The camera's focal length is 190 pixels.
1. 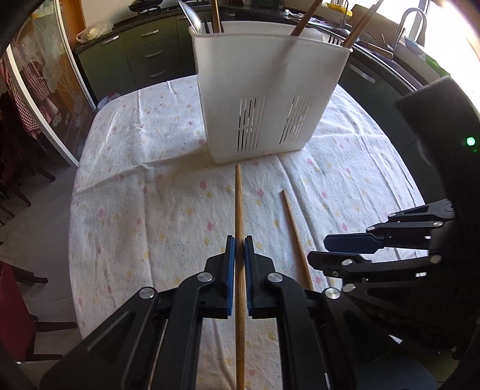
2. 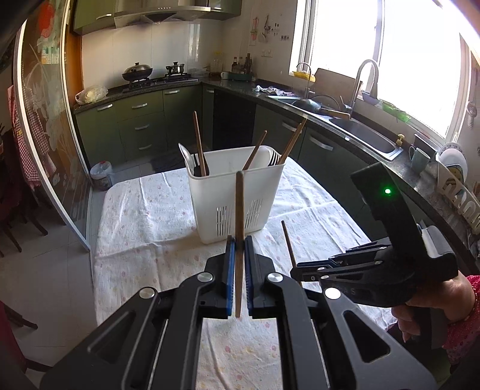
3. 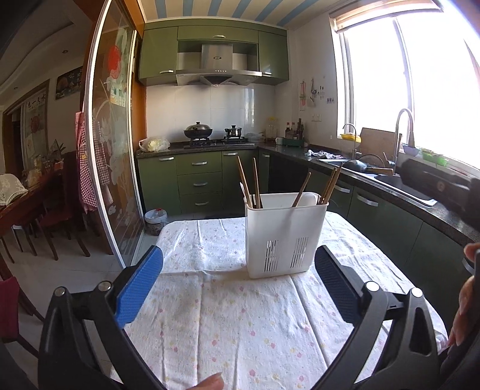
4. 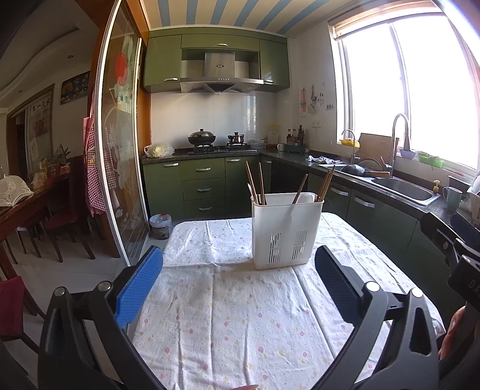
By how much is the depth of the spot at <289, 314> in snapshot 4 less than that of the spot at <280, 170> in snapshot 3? 127.1 centimeters
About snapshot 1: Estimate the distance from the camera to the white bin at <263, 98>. 15.2 centimeters
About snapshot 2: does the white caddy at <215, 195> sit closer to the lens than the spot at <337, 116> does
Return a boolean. true
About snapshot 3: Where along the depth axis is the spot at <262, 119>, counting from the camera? 243.2 centimeters
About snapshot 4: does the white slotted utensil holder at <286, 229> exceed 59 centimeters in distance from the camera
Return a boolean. false
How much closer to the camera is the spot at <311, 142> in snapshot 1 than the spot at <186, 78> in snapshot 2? 140.0 centimeters
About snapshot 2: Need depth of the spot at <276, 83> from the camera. 151.7 centimeters
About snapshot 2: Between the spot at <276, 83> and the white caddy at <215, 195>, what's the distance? 170.8 centimeters
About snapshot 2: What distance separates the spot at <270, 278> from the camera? 7.9 centimeters
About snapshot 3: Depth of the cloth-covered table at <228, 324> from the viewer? 24.8 centimeters
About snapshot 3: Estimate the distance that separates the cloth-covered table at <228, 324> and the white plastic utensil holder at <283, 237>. 17.8 centimeters
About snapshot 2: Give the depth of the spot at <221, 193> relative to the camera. 26.2 centimeters
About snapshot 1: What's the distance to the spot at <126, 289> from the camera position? 15.7 centimeters
